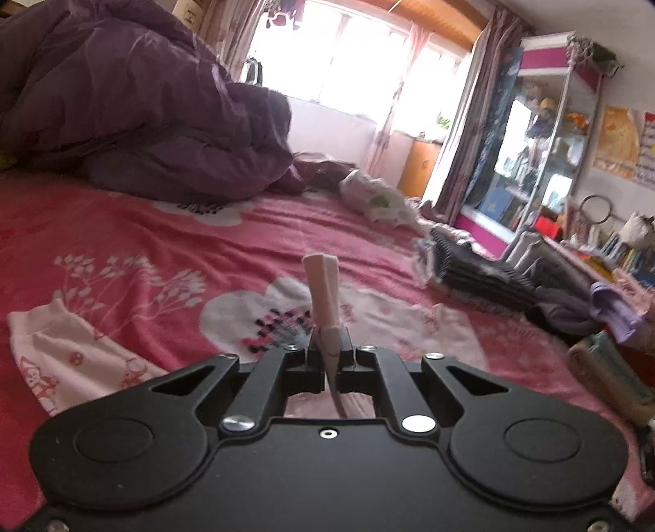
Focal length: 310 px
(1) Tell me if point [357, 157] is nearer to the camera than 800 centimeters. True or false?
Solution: true
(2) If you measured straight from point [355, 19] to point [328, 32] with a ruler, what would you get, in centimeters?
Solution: ~37.2 centimeters
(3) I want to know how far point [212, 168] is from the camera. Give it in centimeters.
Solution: Estimated at 53.0 centimeters.
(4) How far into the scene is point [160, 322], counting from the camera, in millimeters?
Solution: The depth is 244 millimeters.
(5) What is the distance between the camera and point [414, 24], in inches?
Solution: Estimated at 103.4 inches.
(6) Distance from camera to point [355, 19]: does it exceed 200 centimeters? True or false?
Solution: true
